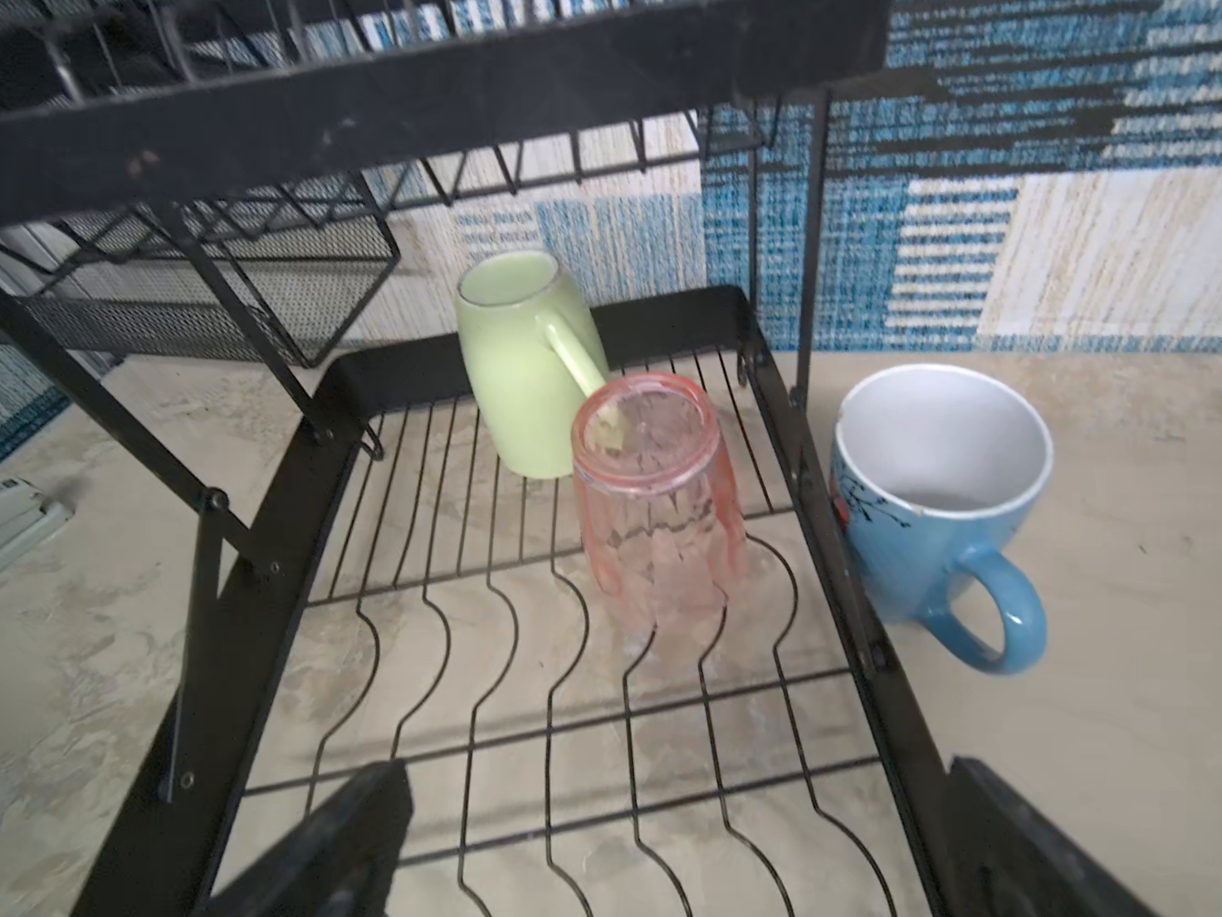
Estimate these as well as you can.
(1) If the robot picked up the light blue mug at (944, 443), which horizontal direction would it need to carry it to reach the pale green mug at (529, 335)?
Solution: Left
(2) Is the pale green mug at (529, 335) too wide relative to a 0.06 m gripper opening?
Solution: Yep
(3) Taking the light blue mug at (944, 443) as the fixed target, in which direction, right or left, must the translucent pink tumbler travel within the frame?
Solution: Right
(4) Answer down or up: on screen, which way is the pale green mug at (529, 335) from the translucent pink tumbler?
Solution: Up
